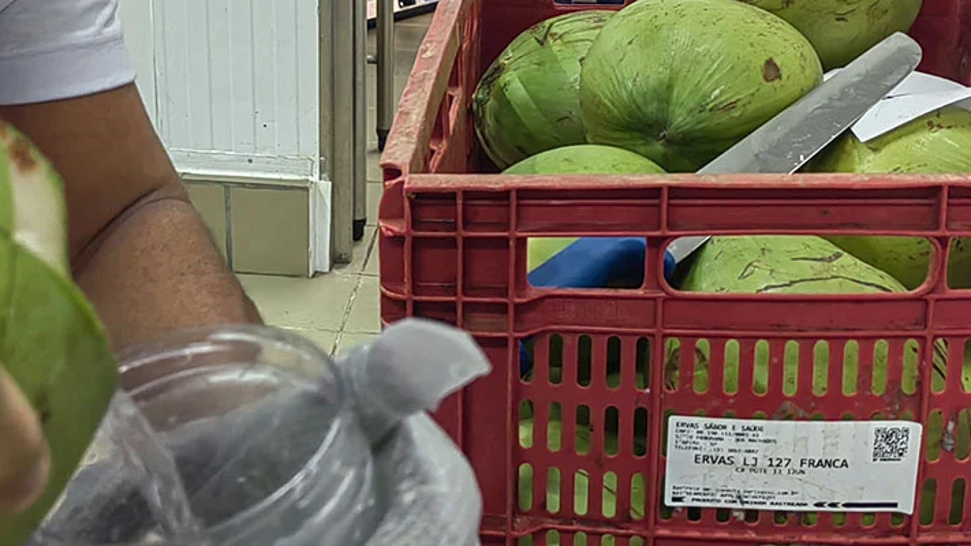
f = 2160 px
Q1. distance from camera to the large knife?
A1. Roughly 47in from the viewpoint.

